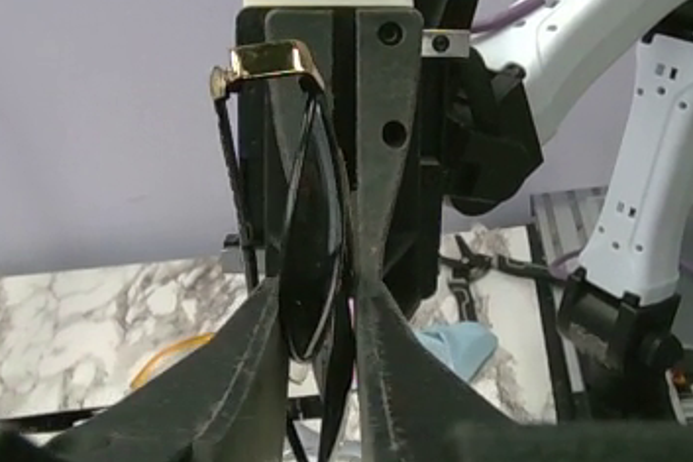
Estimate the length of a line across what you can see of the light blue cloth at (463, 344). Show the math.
Actual size ≈ 5.8 cm
Edge pixels: (441, 324), (483, 362)
Apparent size = √((483 − 441)² + (362 − 324)²) = 57 px
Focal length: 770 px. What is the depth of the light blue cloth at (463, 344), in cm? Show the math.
Depth = focal length × actual size ÷ apparent size = 770 × 5.8 ÷ 57 = 78.4 cm
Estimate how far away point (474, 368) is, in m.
0.740
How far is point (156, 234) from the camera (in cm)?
99.8
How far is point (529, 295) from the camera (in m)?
0.812
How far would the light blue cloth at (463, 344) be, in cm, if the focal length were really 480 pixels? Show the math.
Depth = focal length × actual size ÷ apparent size = 480 × 5.8 ÷ 57 = 48.8 cm
